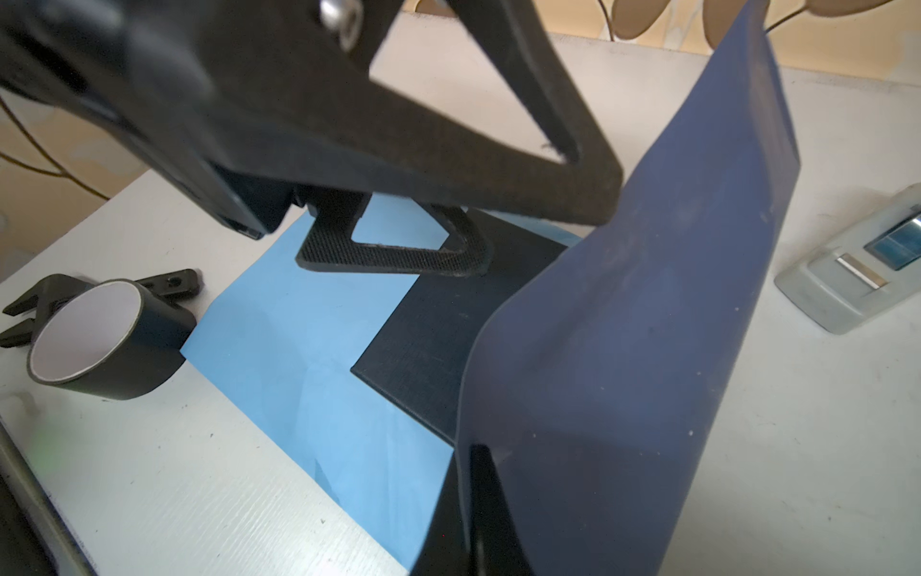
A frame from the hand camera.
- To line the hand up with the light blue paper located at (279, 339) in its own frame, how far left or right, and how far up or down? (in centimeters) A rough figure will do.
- Left 16 cm, down 8 cm.
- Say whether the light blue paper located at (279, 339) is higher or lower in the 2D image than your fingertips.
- Higher.
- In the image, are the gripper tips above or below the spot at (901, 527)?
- Above.
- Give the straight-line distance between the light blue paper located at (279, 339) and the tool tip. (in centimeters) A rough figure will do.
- About 24 cm.
